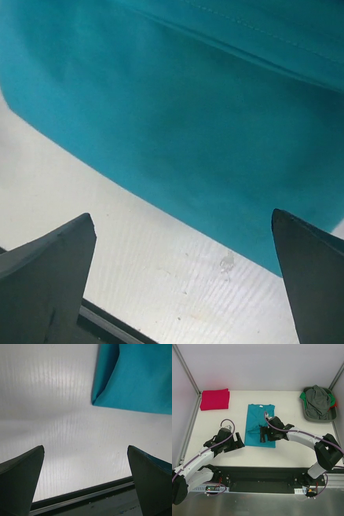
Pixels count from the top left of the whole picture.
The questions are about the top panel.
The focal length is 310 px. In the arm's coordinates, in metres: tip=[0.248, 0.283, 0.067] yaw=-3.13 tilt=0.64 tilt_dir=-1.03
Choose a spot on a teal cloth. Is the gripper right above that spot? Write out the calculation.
Teal cloth: at (208, 123)
Going straight down, the gripper lands at: (210, 188)
Error right in the image ~ -0.001 m
Error up in the image ~ 0.040 m
Image right, in the arm's axes = (cos(yaw), sin(yaw)) = (cos(-3.13), sin(-3.13)) = (-1.000, -0.012)
Image up, in the arm's axes = (-sin(yaw), cos(yaw)) = (0.012, -1.000)
Move = error right * image right + error up * image up = -0.001 * (-1.000, -0.012) + 0.040 * (0.012, -1.000) = (0.001, -0.040) m
Goal = tip + move = (0.248, 0.283) + (0.001, -0.040) = (0.249, 0.243) m
Length of the move = sqrt(0.001**2 + (-0.040)**2) = 0.040 m
Lined up (within 0.02 m)? 0.040 >= 0.02, so no
